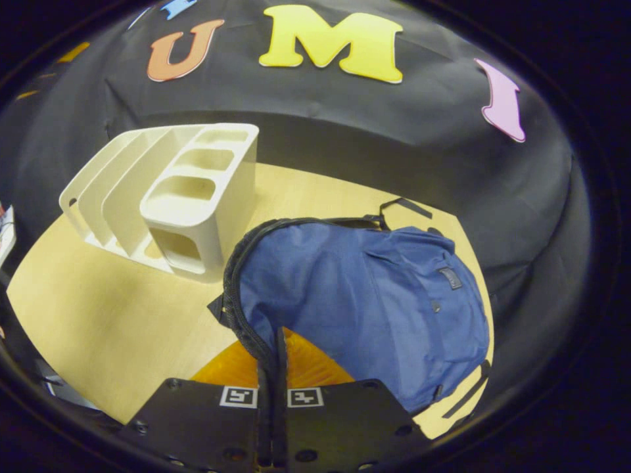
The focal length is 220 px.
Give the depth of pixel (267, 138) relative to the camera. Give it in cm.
Approx. 59.8 cm
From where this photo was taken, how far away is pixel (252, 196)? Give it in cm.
Approx. 44.2 cm
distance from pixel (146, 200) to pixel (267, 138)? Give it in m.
Approx. 0.496 m
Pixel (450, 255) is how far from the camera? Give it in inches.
Approx. 15.6 in
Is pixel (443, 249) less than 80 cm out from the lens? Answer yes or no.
Yes
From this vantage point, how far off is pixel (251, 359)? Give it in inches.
Approx. 3.6 in
